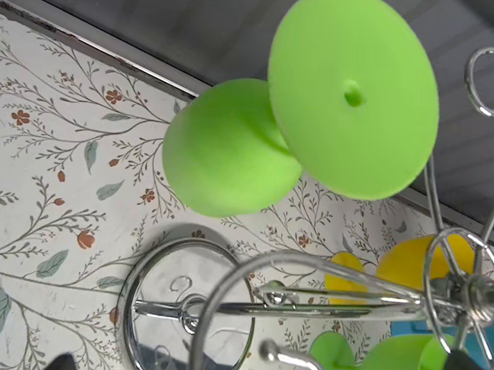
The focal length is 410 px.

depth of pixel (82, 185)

Looks like 16.6 inches.

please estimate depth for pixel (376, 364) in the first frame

About 16.6 inches.

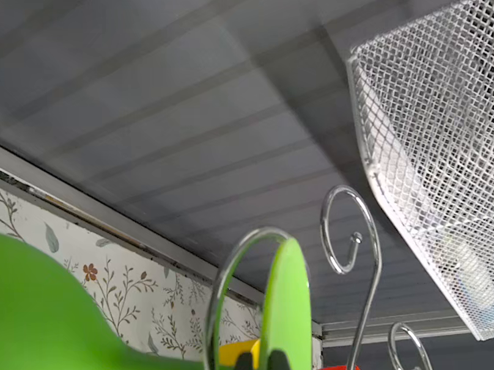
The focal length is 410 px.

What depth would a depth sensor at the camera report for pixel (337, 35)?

Around 11.8 inches.

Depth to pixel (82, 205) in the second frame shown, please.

Its depth is about 19.5 inches.

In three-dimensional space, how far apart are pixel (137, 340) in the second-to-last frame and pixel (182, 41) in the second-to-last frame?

My estimate is 12.0 inches.

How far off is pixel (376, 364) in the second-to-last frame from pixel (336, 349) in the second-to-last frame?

Approximately 4.4 inches.

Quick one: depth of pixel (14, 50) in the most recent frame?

About 12.9 inches from the camera.

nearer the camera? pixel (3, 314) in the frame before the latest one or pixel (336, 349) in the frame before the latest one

The closer one is pixel (3, 314) in the frame before the latest one.

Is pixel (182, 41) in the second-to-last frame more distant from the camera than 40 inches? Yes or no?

no

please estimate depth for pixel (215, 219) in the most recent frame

Approximately 22.3 inches.

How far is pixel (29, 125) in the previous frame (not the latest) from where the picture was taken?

I'd say 16.0 inches.

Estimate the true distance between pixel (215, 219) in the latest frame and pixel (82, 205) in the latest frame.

Approximately 6.6 inches.

